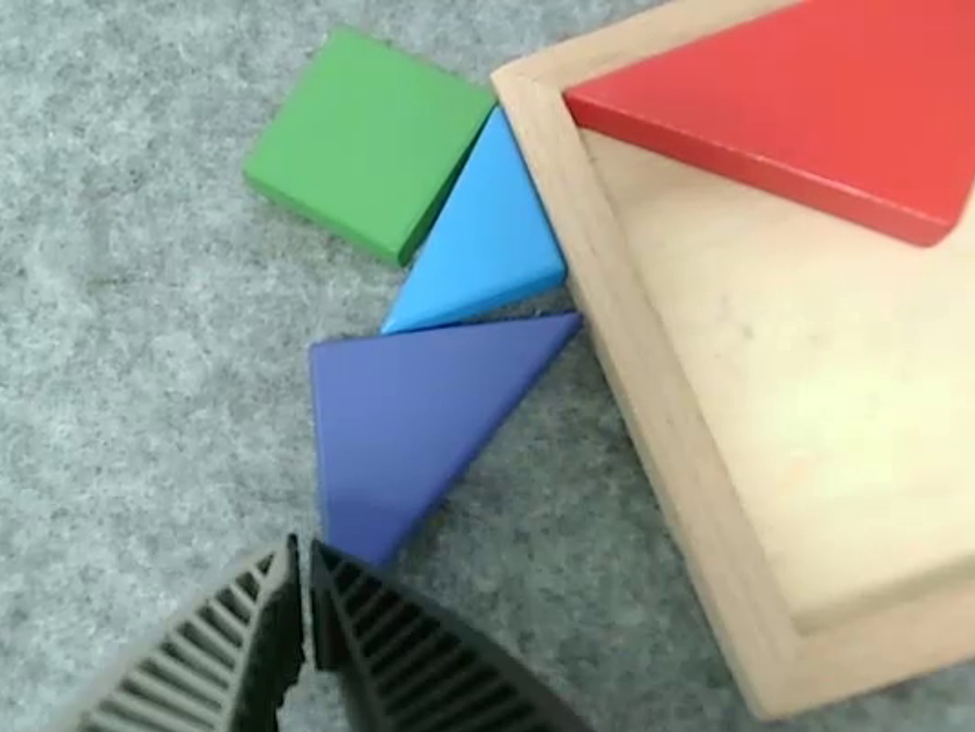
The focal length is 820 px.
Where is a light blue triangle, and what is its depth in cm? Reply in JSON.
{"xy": [492, 254], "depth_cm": 14.3}
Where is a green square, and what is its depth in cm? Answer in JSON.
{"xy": [373, 132], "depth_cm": 15.1}
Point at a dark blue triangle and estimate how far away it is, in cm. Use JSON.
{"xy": [409, 406], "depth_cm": 13.9}
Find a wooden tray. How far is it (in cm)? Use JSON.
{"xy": [787, 347], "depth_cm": 13.9}
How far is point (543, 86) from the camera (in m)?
0.149
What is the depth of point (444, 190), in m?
0.149
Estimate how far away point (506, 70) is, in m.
0.151
